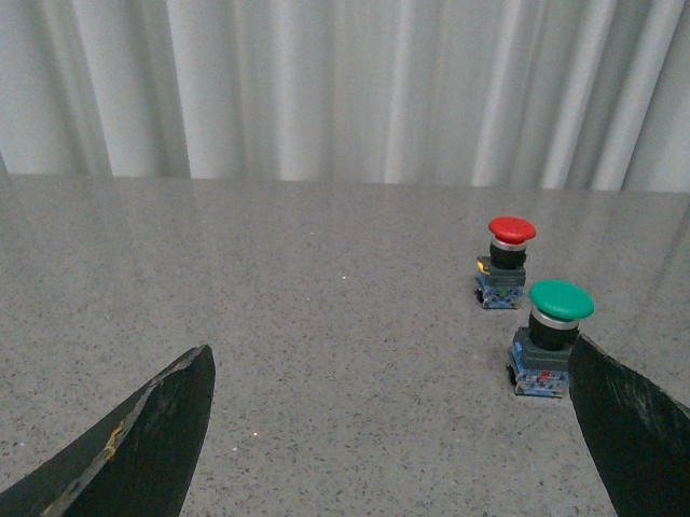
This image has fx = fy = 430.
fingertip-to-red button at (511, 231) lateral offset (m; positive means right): 0.125
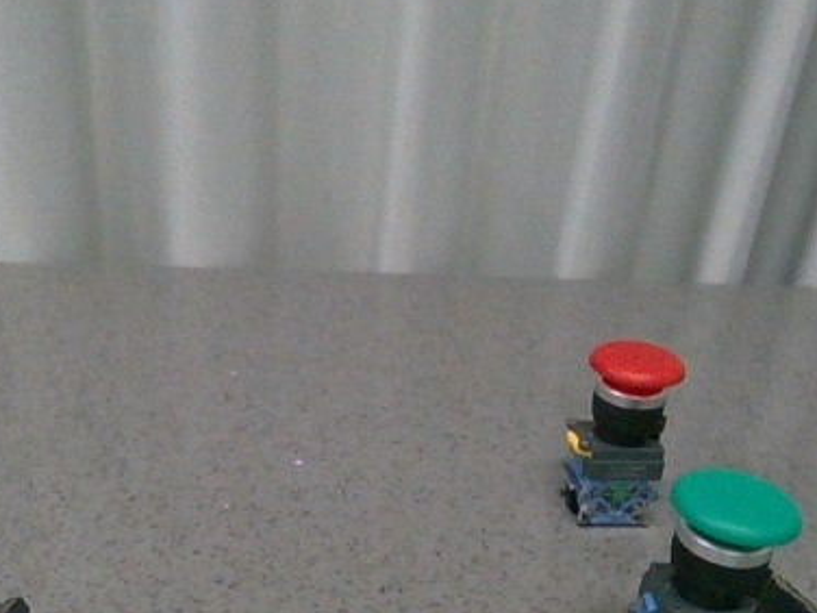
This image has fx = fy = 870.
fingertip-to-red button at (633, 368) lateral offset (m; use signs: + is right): 0.126
